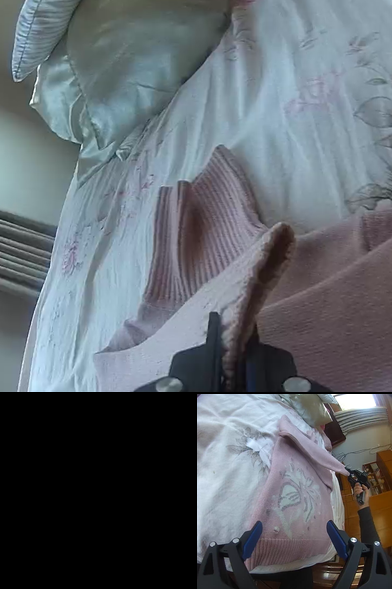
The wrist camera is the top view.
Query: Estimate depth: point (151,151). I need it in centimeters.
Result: Estimated at 62.8 cm.
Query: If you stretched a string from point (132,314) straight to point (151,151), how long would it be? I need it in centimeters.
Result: approx 30.5 cm
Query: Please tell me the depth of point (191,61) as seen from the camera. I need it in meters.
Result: The camera is 0.655 m from point (191,61).
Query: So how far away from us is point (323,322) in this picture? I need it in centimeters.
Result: Approximately 19.1 cm.
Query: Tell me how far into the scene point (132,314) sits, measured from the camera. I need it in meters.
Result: The camera is 0.471 m from point (132,314).
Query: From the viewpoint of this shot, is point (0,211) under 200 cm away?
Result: yep
